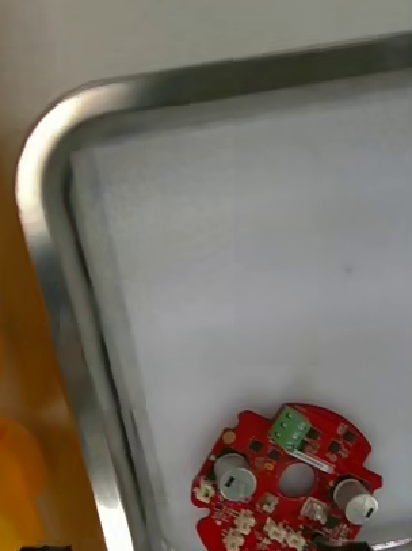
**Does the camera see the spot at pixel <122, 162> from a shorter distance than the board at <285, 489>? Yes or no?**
Yes.

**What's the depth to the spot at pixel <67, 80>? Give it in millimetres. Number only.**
207

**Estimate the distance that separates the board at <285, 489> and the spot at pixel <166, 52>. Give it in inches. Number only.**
8.0

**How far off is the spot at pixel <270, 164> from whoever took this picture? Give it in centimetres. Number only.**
22.1

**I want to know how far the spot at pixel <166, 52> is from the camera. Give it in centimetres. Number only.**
20.9

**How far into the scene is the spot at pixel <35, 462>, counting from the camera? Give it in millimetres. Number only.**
235

